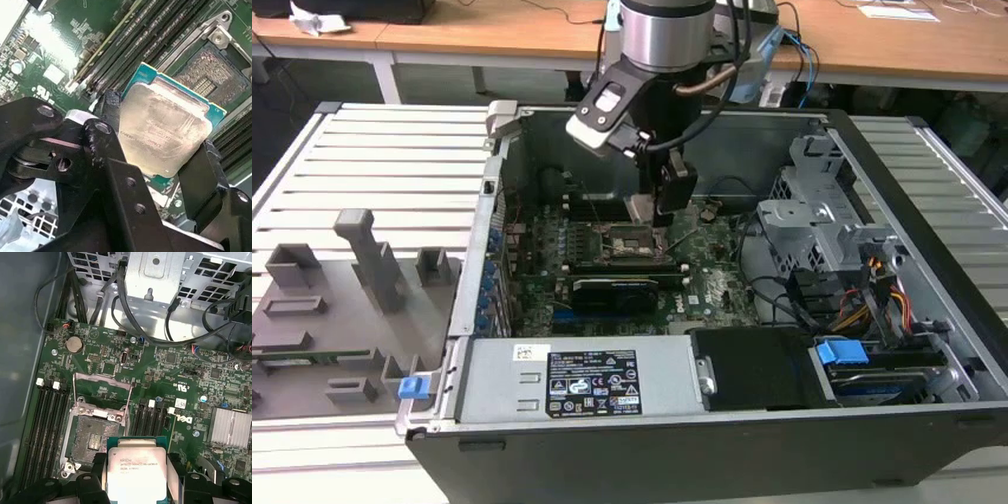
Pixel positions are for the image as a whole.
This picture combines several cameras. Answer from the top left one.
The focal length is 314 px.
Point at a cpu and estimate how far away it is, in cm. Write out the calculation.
Pixel: (162, 131)
Edge pixels: (120, 103), (197, 149)
Span in pixels = √((197 − 120)² + (149 − 103)²) = 90 px
Actual span ≈ 4.2 cm
Distance = focal length × actual span / span in pixels = 314 × 4.2 / 90 = 14.7 cm
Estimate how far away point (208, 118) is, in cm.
14.2
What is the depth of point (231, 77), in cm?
23.8
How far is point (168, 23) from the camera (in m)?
0.22
